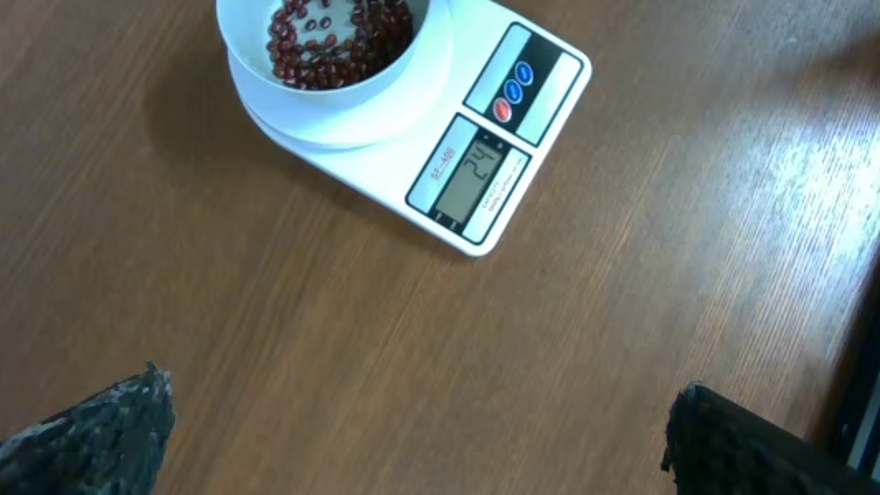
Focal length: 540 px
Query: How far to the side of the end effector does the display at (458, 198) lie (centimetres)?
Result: right by 1.9 centimetres
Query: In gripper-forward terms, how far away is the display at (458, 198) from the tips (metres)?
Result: 0.236 metres
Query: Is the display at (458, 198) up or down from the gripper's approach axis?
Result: down
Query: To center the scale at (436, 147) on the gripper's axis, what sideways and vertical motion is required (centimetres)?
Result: right by 0.5 centimetres, down by 3.5 centimetres
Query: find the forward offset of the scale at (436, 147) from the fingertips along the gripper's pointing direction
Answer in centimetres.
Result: 25.4 centimetres
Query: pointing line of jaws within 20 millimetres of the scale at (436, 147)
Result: no
